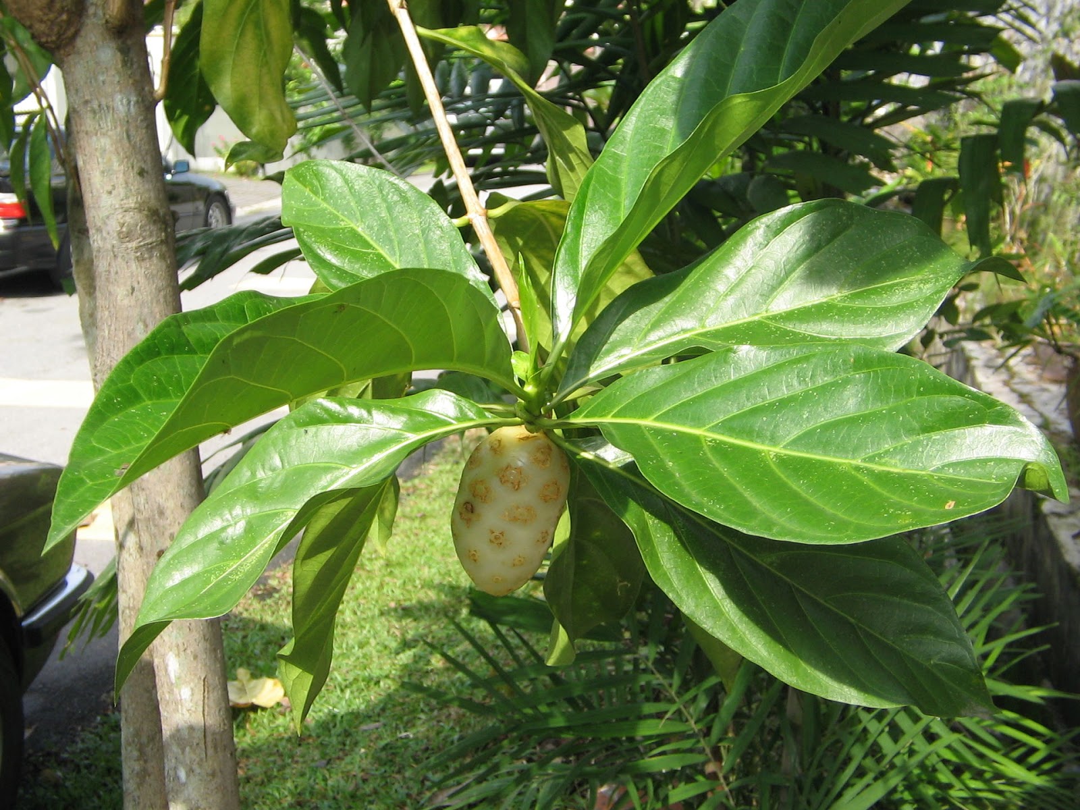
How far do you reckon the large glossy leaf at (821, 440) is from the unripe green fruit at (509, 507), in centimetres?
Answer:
19.3
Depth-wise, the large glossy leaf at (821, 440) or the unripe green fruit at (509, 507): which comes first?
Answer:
large glossy leaf
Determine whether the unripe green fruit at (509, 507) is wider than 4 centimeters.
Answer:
Yes
